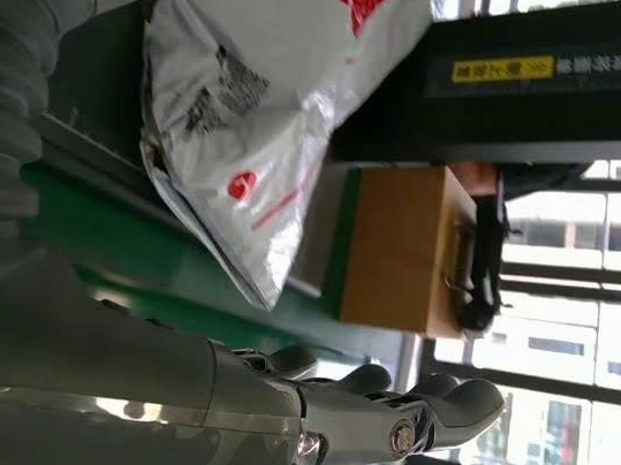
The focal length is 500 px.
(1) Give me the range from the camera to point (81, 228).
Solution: 32.7 cm
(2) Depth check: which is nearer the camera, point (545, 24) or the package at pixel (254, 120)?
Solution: the package at pixel (254, 120)
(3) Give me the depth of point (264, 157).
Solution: 31.2 cm
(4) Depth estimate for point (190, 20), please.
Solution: 29.9 cm
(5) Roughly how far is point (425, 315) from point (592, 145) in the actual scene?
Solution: 27.2 cm
